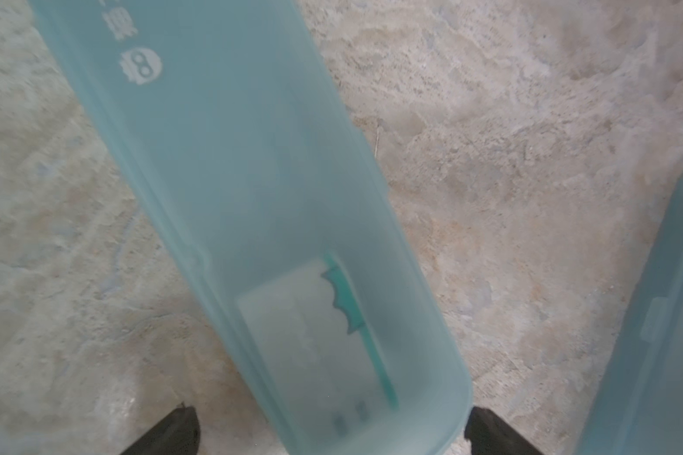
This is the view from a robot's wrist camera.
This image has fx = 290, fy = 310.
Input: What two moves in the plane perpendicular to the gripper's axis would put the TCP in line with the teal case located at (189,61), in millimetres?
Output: left 52 millimetres / up 98 millimetres
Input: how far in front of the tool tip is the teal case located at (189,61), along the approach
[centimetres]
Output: around 6.0 centimetres
